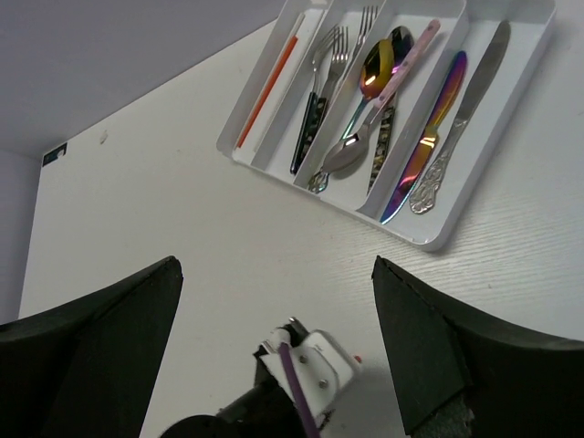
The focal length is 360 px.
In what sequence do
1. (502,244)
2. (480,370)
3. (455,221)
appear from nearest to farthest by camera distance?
(480,370) < (502,244) < (455,221)

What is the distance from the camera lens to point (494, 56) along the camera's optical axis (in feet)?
1.257

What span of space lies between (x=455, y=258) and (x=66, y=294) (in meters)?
0.728

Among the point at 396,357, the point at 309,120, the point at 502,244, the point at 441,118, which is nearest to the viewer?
the point at 396,357

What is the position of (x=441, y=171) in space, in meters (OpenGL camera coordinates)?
(0.160, 0.058, -0.383)

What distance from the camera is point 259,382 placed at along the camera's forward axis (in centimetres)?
30.2

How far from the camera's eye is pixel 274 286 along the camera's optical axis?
46.5 centimetres

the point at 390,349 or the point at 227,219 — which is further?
the point at 227,219

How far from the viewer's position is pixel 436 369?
0.085 metres

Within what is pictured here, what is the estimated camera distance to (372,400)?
0.370 m

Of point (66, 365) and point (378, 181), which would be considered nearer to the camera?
point (66, 365)

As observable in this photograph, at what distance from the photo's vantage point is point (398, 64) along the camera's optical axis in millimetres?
420

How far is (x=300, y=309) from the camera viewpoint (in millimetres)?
438

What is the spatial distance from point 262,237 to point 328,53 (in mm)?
275

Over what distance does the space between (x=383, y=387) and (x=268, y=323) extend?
0.521ft

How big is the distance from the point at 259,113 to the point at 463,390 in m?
0.524

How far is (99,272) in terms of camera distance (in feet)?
2.211

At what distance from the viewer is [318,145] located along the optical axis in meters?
0.458

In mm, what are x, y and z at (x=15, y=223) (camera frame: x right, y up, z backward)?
(-675, 3, -863)

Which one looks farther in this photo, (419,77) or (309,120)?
(309,120)

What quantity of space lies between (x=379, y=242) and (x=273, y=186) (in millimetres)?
175

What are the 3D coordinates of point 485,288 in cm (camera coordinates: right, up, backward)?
(18.6, -6.2, -34.1)

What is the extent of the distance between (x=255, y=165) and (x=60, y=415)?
0.444m
